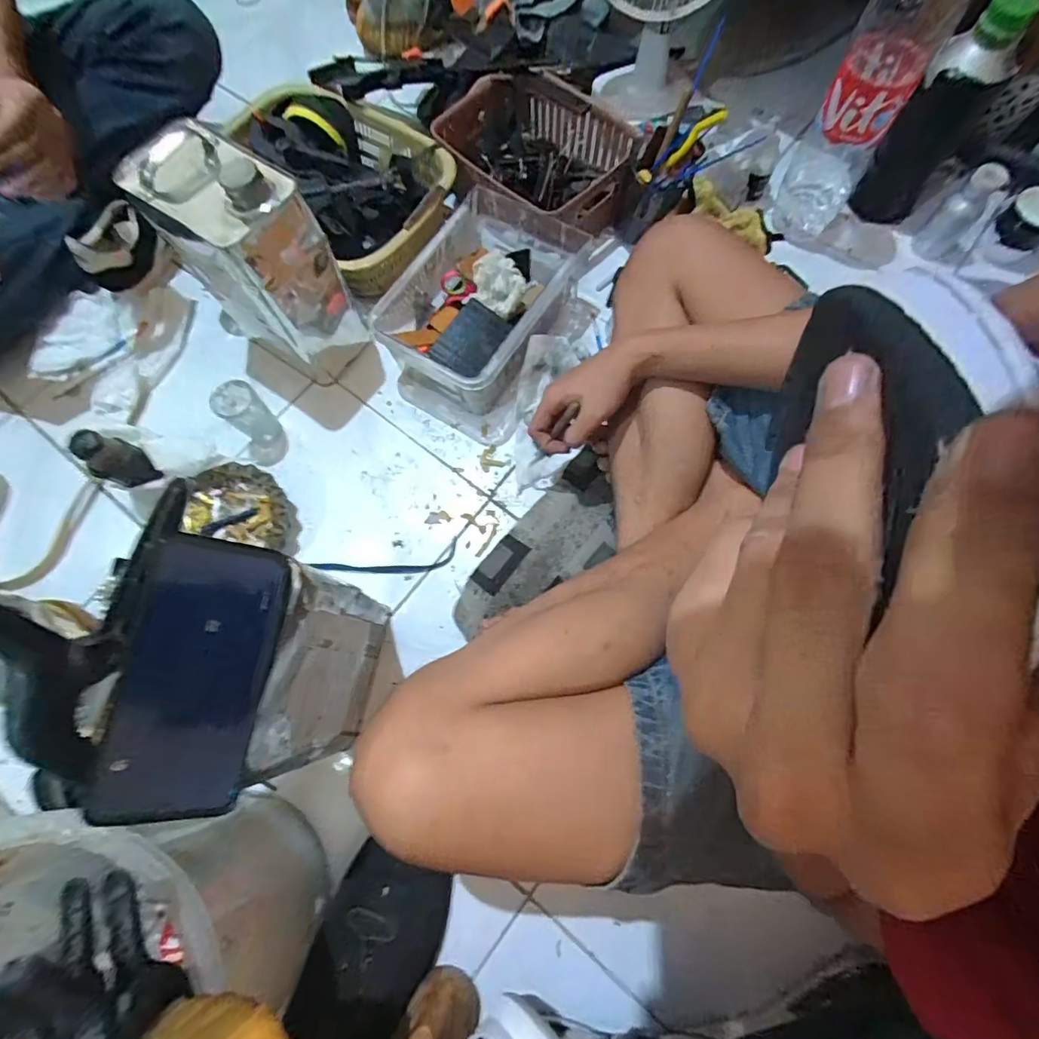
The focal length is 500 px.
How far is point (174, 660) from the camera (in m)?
0.315
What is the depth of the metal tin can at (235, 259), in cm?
58.7
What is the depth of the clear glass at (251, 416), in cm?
62.4
